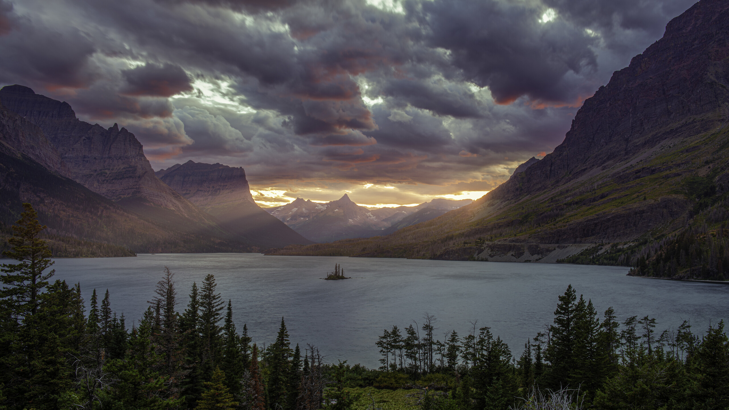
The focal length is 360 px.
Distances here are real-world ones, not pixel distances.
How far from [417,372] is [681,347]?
48.3m

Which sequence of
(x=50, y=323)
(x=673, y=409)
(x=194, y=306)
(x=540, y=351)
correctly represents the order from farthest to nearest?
(x=540, y=351), (x=194, y=306), (x=50, y=323), (x=673, y=409)

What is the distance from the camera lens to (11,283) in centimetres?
2966

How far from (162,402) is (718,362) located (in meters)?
37.1

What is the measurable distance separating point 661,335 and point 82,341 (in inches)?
3852

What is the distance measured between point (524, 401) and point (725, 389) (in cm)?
1617

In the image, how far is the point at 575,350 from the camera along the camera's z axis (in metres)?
38.1

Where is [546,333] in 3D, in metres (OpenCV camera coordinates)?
(38.53, 27.31, 75.25)

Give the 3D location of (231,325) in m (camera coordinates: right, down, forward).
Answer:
(-21.73, 19.68, 58.22)

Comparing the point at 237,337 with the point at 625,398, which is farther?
the point at 237,337

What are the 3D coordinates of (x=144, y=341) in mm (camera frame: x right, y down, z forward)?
(-14453, 8990, 23328)

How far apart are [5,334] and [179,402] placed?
14.4 m

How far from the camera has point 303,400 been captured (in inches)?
1496

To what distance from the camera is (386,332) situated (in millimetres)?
69625

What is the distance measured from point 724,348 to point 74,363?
49.4 meters

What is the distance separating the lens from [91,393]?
18.3m

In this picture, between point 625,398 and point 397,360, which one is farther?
point 397,360

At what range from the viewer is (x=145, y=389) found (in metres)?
20.8

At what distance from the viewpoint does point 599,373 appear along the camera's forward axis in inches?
1436

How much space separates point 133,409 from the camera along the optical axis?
66.6 feet

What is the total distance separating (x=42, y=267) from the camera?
104 feet

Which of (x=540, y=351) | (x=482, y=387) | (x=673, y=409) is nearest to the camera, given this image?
(x=673, y=409)

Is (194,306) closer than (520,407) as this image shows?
No
